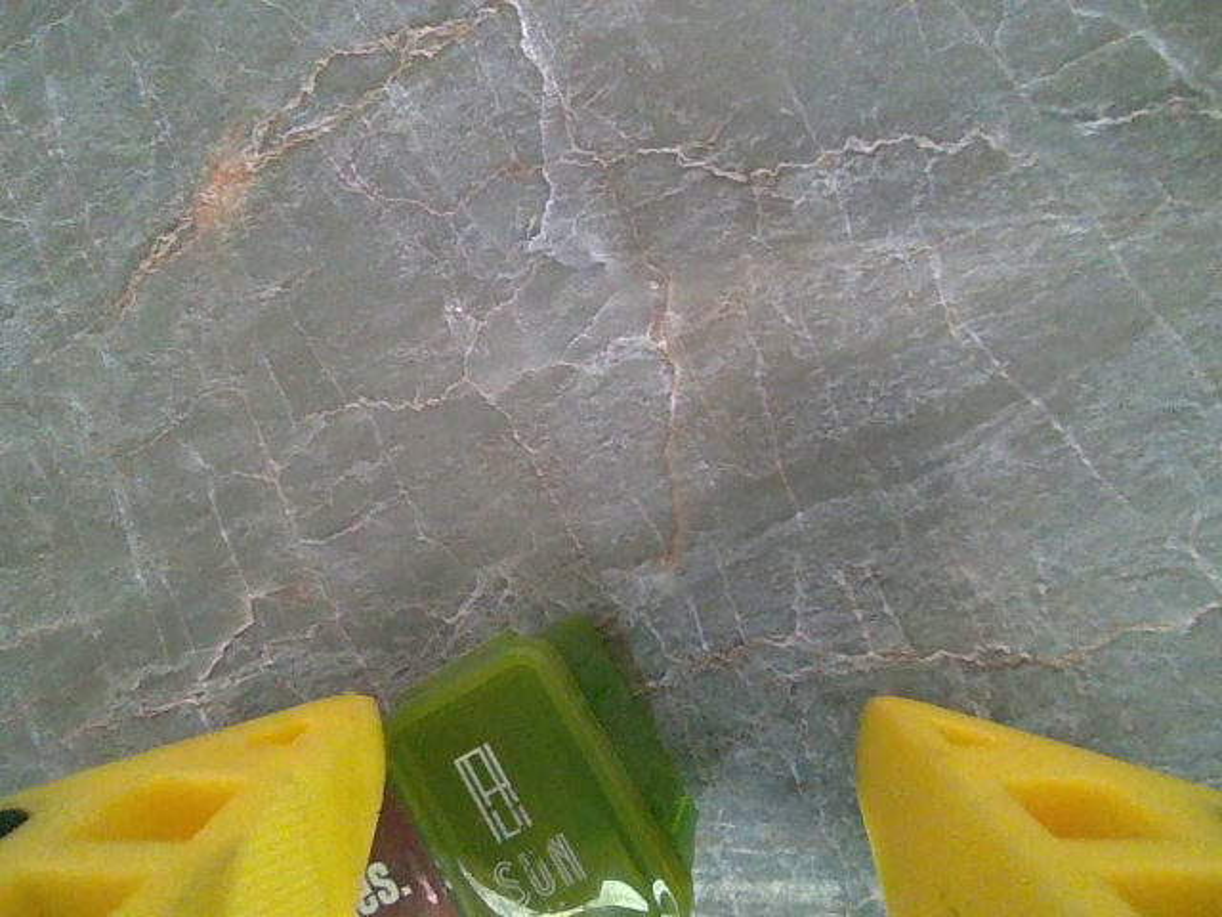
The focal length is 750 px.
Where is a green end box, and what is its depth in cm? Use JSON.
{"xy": [527, 763], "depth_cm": 9.9}
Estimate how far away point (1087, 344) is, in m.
0.095
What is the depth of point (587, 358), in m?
0.114
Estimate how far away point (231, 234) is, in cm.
13.1
